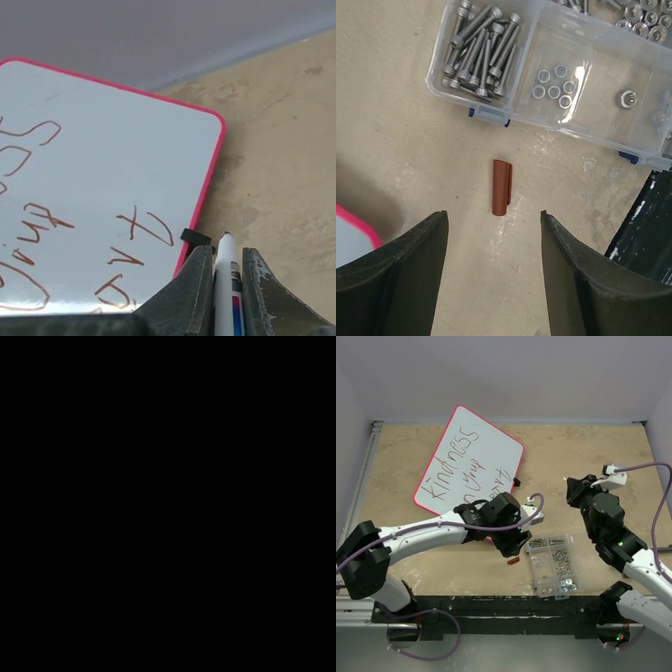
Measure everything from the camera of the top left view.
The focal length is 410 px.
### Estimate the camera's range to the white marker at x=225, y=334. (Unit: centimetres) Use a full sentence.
The z-distance from the camera to the white marker at x=225, y=334 is 9.7 centimetres.

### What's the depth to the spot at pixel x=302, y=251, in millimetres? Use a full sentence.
Relative to the camera, the spot at pixel x=302, y=251 sits at a depth of 387 millimetres.

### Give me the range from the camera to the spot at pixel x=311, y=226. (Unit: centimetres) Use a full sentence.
In camera coordinates, the spot at pixel x=311, y=226 has a depth of 39.6 centimetres.

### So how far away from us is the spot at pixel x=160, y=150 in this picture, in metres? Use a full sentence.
From the viewpoint of this photo, the spot at pixel x=160, y=150 is 0.488 metres away.

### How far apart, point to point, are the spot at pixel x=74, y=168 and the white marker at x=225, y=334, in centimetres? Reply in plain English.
Straight-line distance, the spot at pixel x=74, y=168 to the white marker at x=225, y=334: 40.3 centimetres.

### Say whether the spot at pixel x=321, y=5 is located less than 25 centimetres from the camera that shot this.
No.

